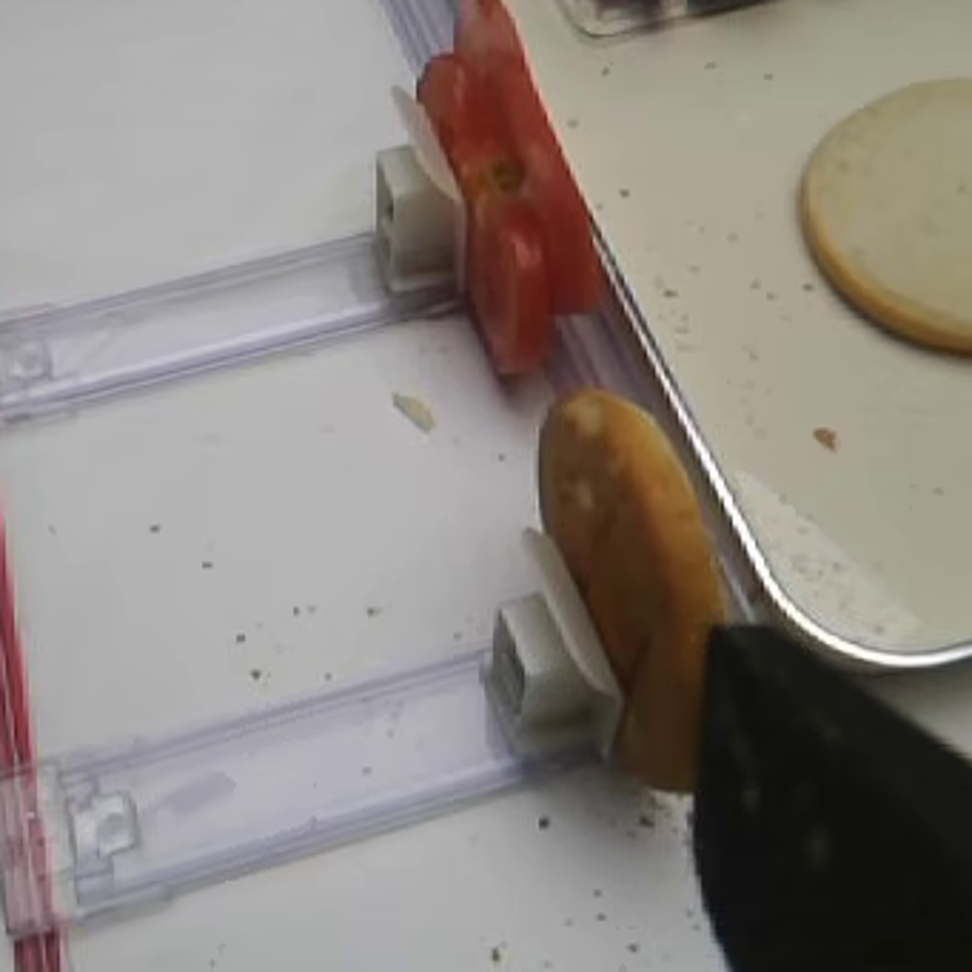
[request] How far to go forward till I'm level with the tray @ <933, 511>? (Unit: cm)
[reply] 21.9
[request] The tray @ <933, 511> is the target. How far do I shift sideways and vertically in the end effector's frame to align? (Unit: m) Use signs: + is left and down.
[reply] [-0.158, 0.086]
